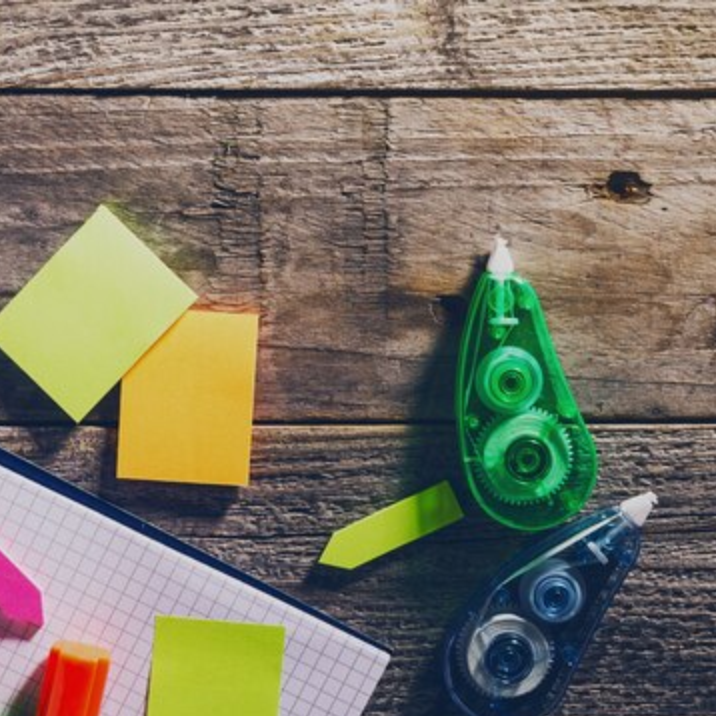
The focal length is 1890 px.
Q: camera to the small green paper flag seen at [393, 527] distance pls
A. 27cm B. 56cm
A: B. 56cm
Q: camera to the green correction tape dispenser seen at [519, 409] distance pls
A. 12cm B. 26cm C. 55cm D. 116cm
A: C. 55cm
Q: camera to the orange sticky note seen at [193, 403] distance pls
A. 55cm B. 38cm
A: A. 55cm
